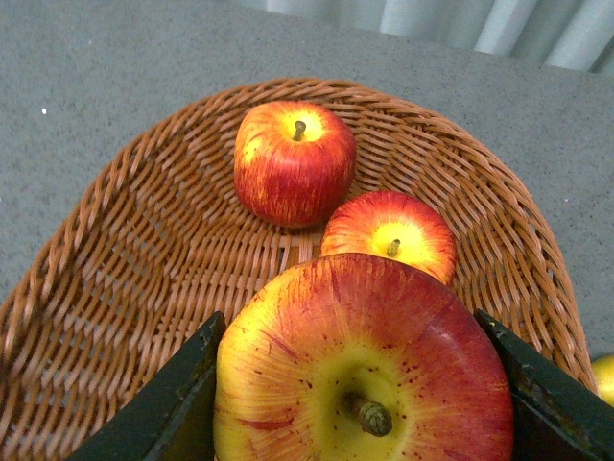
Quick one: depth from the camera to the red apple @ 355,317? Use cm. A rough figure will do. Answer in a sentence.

The camera is 8 centimeters from the red apple @ 355,317.

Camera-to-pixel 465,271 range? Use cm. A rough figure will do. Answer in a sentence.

Pixel 465,271 sits about 22 centimeters away.

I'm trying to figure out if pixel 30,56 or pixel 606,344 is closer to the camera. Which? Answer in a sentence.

It's pixel 606,344.

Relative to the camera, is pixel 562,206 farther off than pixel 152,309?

Yep

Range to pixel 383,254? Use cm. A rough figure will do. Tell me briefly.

Estimated at 18 centimeters.

